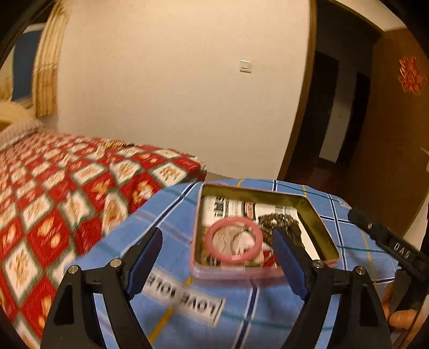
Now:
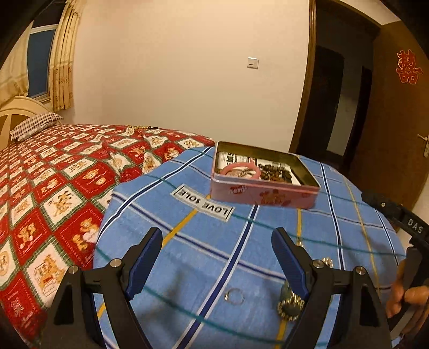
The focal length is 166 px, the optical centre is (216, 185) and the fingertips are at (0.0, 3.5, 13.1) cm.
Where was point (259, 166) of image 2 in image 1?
[260, 220]
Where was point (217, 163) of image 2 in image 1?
[200, 216]
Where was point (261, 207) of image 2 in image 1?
[261, 292]
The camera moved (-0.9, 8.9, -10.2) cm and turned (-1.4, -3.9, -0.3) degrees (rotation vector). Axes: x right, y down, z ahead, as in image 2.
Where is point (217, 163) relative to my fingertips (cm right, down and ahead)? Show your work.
Same point in image 1: (200, 216)
Lens distortion: small
Corrected for the turn = (200, 216) rotated by (1.4, 3.9, 0.3) degrees = (211, 212)
Parallax in y = 212 − 163 = 49 px
Pixels from centre = 212 − 185 = 27 px
Depth = (focal length × move down − pixels from centre × move ahead) ÷ parallax = (166 × 8.9 − 27 × (-10.2)) ÷ 49 = (1477.4 − (-275.4)) ÷ 49 = 1752.8 ÷ 49 = 35.8 cm
Right of the camera = (x − centre x) × depth ÷ focal length = (217 − 216) × 35.8 ÷ 166 = 0.2 cm
Down from the camera = (y − centre y) × depth ÷ focal length = (163 − 185) × 35.8 ÷ 166 = -4.7 cm
From the fingertips = (right, down, depth) − fingertips = (0.2, -4.7, 35.8) − (0.0, 3.5, 13.1) = (0.2, -8.2, 22.7) cm
Would closing now pinch that exact spot? no
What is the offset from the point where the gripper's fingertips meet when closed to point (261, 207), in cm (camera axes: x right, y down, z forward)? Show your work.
Same point in image 1: (261, 292)
Lens distortion: too large to triangulate
Depth ≈ 26.4 cm
Right of the camera ≈ 7.4 cm
Down from the camera ≈ 3.7 cm
From the fingertips = (right, down, depth) − fingertips = (7.4, 3.7, 26.4) − (0.0, 3.5, 13.1) = (7.4, 0.2, 13.3) cm
Would closing now pinch that exact spot? no
